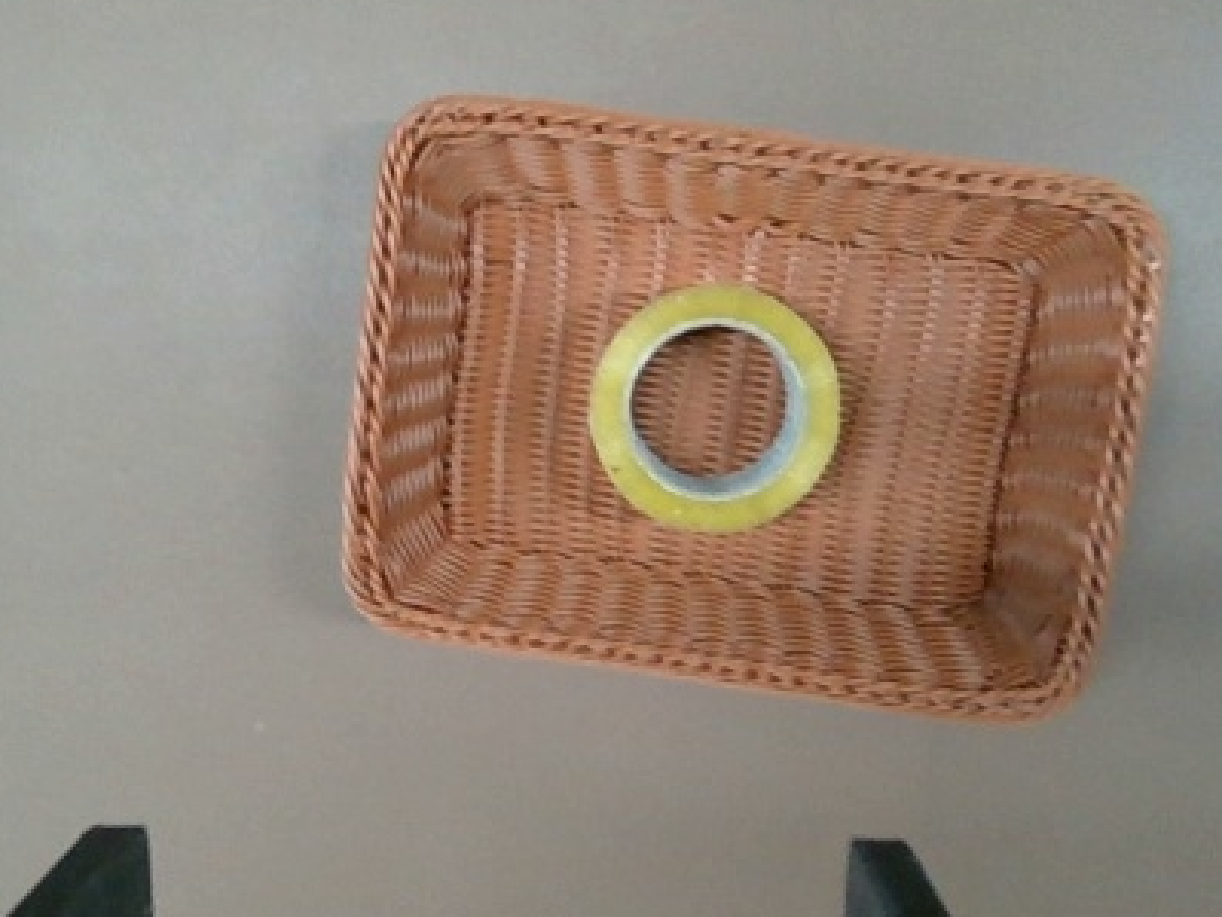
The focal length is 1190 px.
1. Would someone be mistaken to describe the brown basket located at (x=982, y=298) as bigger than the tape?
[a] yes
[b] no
[b] no
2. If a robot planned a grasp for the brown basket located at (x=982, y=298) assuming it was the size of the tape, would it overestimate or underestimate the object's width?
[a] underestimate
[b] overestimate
[a] underestimate
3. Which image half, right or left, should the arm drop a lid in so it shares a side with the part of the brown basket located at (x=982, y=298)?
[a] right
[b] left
[a] right
